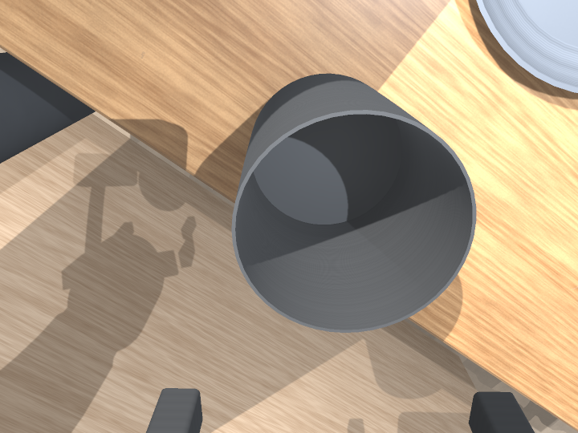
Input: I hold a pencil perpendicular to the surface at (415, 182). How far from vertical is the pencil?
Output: 89 degrees
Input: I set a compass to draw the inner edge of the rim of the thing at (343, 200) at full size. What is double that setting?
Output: 7.1cm
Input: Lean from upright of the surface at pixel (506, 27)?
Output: 61 degrees
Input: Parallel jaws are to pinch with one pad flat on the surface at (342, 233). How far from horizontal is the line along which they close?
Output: 1 degree
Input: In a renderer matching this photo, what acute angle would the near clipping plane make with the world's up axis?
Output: 67 degrees
